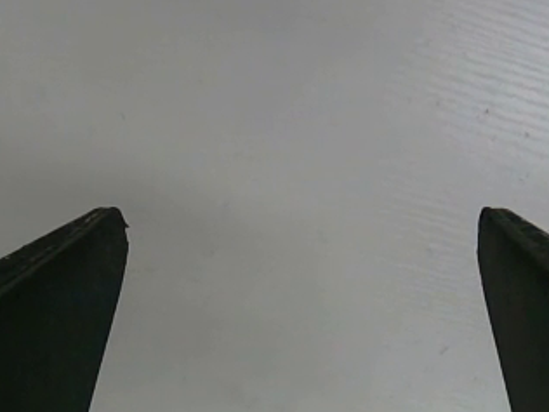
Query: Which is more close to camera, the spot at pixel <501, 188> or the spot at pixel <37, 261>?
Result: The spot at pixel <37, 261>.
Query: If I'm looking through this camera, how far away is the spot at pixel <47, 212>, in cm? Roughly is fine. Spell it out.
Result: Thirty-two centimetres.
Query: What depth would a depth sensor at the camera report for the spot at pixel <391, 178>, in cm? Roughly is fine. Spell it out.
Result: Thirty-one centimetres.
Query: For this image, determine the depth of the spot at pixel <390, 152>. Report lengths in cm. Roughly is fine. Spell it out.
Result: Thirty centimetres.
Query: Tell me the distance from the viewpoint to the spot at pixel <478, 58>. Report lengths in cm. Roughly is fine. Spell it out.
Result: Thirty centimetres.
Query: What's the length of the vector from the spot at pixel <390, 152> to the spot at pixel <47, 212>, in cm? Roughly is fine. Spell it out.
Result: Sixteen centimetres.
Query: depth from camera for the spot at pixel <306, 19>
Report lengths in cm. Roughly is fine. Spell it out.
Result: Thirty centimetres.
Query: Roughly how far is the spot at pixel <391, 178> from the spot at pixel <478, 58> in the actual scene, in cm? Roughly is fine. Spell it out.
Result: Seven centimetres.
